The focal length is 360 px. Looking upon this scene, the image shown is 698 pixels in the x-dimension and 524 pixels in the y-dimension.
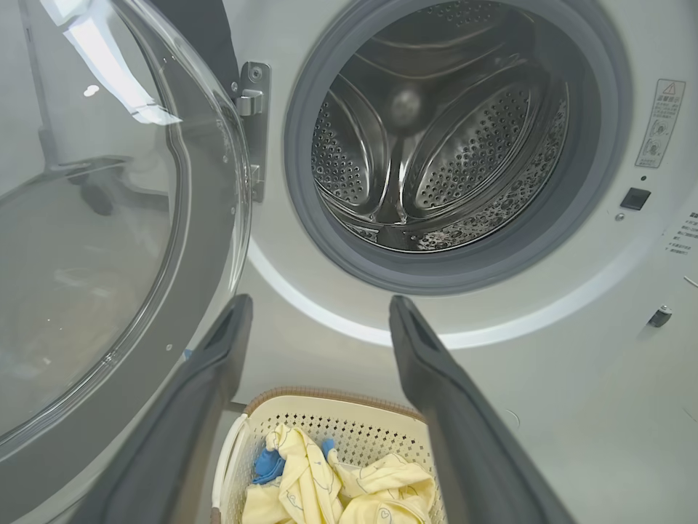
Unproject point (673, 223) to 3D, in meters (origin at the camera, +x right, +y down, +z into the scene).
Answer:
(0.319, -0.038, 0.366)

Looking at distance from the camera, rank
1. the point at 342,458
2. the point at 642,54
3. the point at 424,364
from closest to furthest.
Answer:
the point at 424,364
the point at 642,54
the point at 342,458

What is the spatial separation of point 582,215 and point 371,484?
396mm

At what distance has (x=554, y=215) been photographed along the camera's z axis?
39.0 centimetres

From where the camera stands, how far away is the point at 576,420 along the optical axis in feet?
2.354

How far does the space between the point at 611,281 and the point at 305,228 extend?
0.341 m

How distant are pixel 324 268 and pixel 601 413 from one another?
684 mm

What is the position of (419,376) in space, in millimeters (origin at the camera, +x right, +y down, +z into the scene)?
(16, 26, 84)

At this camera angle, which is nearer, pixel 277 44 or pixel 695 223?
pixel 277 44

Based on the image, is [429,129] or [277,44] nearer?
[277,44]

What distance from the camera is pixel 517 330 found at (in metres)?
0.455

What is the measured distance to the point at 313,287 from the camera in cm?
44.9

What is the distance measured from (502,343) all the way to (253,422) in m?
0.329

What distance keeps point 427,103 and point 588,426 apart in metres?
0.676

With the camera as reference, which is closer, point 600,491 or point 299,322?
point 299,322

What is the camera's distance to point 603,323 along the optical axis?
0.438 m

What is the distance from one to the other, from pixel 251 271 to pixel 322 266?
0.084 metres

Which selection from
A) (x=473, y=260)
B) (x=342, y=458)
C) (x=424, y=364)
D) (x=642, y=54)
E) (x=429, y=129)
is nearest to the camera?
(x=424, y=364)

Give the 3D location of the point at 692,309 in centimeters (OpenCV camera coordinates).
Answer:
(109.8, 15.2, 119.1)

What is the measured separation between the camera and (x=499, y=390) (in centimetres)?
51.2

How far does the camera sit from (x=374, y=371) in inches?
19.87

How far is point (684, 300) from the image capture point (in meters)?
1.211

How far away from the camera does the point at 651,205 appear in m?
0.371
